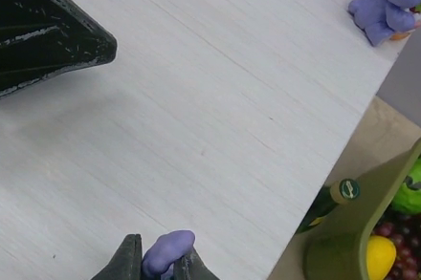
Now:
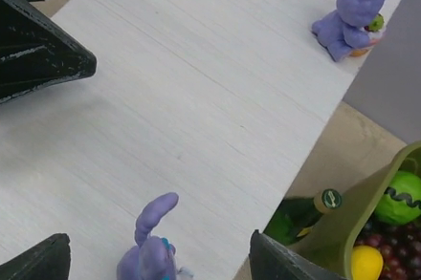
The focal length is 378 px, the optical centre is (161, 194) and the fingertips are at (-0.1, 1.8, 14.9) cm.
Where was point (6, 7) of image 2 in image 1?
out of view
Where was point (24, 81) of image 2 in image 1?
[33, 68]
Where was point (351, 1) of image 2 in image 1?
out of view
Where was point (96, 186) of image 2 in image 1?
[112, 186]
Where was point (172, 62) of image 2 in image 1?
[195, 45]
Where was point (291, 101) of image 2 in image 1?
[324, 91]
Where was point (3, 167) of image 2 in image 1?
[8, 164]
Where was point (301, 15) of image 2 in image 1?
out of view
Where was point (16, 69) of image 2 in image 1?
[23, 54]
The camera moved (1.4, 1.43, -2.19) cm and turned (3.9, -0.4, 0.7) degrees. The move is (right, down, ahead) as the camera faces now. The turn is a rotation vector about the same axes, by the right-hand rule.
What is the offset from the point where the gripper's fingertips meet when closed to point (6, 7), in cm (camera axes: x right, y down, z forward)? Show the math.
In image 1: out of view, so can't triangulate
Depth by eye ≈ 16.8 cm
Right of the camera = (x - centre x) × depth / focal length = (6 - 161) × 16.8 / 378 = -6.9 cm
Down from the camera = (y - centre y) × depth / focal length = (7 - 194) × 16.8 / 378 = -8.3 cm
Offset = (right, down, depth) - fingertips = (-6.9, -8.3, 16.8) - (-0.1, 1.8, 14.9) = (-6.8, -10.1, 1.9) cm
If I closed now, would that point be between the fingertips? no
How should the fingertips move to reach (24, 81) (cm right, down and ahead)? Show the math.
In image 1: (33, 68)
Lens distortion: small
Corrected for the turn = (33, 68) rotated by (-3.9, 0.4, -0.7) degrees = (37, 98)
Disparity in y = 98 - 81 = 17 px
Pixels from centre = 98 - 194 = -96 px
Depth = (focal length × move down - pixels from centre × move ahead) / disparity = (378 × 1.43 - (-96) × (-2.19)) / 17 = (540.54 - 210.24) / 17 = 330.3 / 17 = 19.4 cm
Right of the camera = (x - centre x) × depth / focal length = (24 - 161) × 19.4 / 378 = -7.0 cm
Down from the camera = (y - centre y) × depth / focal length = (81 - 194) × 19.4 / 378 = -5.8 cm
Offset = (right, down, depth) - fingertips = (-7.0, -5.8, 19.4) - (-0.1, 1.8, 14.9) = (-6.9, -7.6, 4.5) cm
If I closed now, would that point be between the fingertips? no
